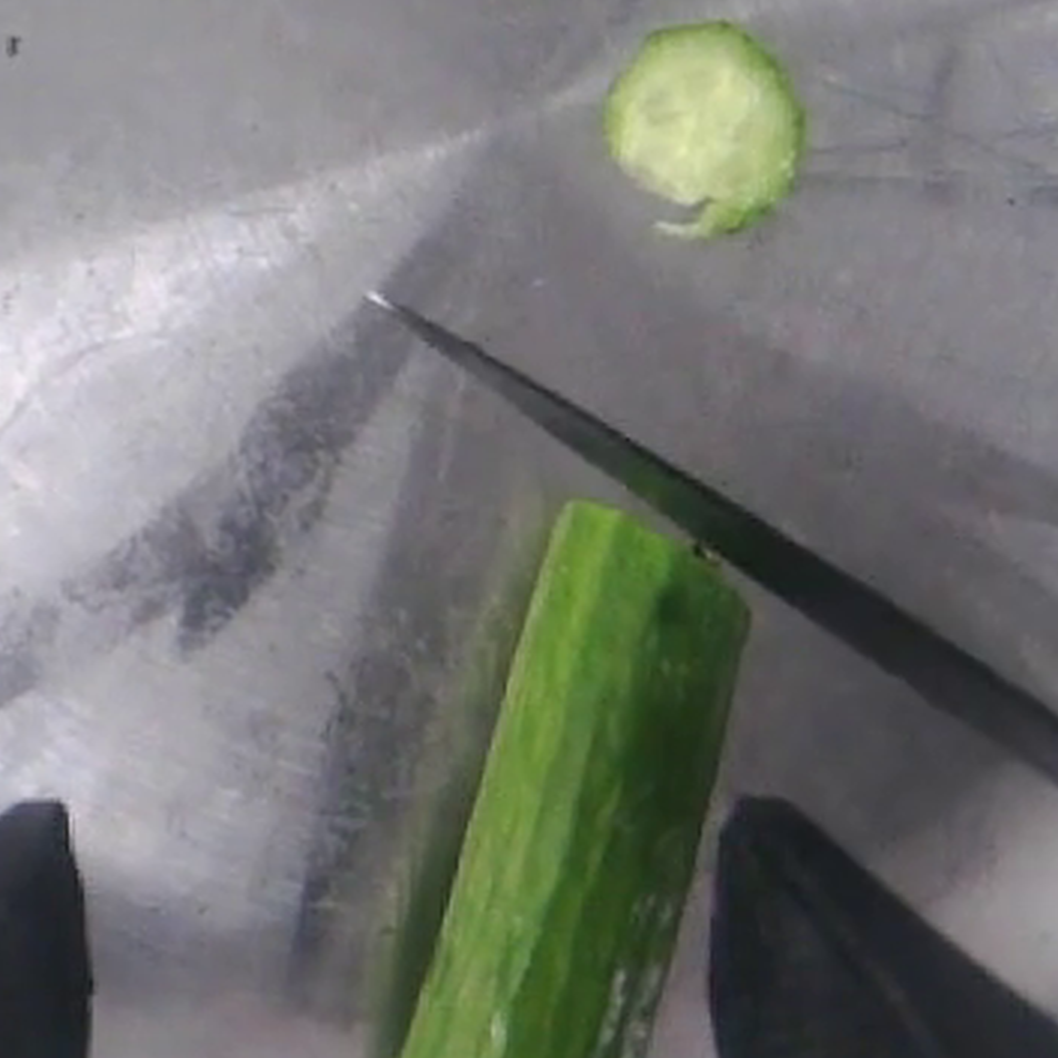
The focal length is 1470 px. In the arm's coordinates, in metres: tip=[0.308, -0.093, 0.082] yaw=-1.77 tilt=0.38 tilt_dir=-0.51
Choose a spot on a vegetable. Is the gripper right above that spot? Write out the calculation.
Vegetable: pixel (567, 852)
Going straight down, the gripper lands at: (340, 784)
Error right in the image: about 0.017 m
Error up in the image: about 0.001 m
Image right, in the arm's axes = (cos(yaw), sin(yaw)) = (cos(-1.77), sin(-1.77)) = (-0.198, -0.980)
Image up, in the arm's axes = (-sin(yaw), cos(yaw)) = (0.980, -0.198)
Move = error right * image right + error up * image up = 0.017 * (-0.198, -0.980) + 0.001 * (0.980, -0.198) = (-0.002, -0.017) m
Goal = tip + move = (0.308, -0.093) + (-0.002, -0.017) = (0.306, -0.110) m
Length of the move = sqrt((-0.002)^2 + (-0.017)^2) = 0.017 m
Lined up (within 0.02 m)? 0.017 < 0.02, so yes
